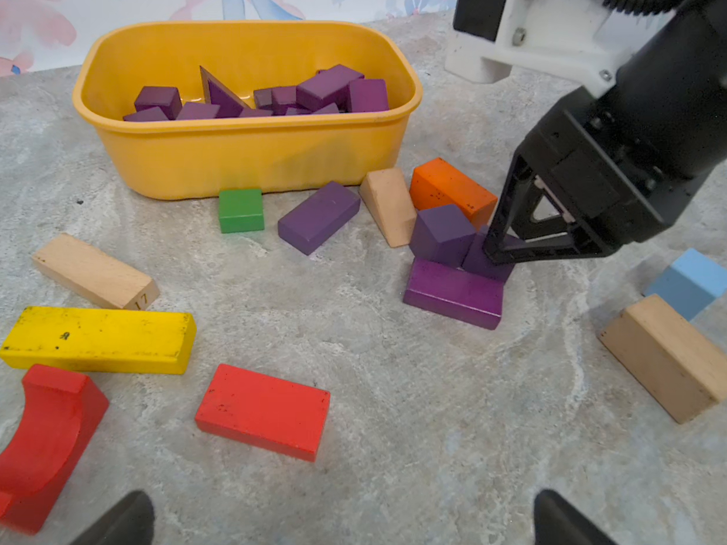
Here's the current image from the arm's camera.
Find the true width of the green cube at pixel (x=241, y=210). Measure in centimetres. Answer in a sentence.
To grasp the green cube at pixel (x=241, y=210), the gripper must open about 3.2 centimetres.

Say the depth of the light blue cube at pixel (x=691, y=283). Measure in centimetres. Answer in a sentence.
Seen from the camera, the light blue cube at pixel (x=691, y=283) lies at a depth of 25.6 centimetres.

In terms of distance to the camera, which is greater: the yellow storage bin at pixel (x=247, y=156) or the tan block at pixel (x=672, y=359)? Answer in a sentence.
Seen from the camera, of the yellow storage bin at pixel (x=247, y=156) and the tan block at pixel (x=672, y=359) the further one is the yellow storage bin.

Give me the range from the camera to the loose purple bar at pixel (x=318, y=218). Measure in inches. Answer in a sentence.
Measured from the camera, the loose purple bar at pixel (x=318, y=218) is 11.4 inches away.

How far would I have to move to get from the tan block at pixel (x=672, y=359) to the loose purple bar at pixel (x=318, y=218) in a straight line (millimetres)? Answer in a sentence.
The 3D distance between the tan block at pixel (x=672, y=359) and the loose purple bar at pixel (x=318, y=218) comes to 230 millimetres.

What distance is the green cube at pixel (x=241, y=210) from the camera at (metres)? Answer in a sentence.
The green cube at pixel (x=241, y=210) is at a depth of 0.289 metres.

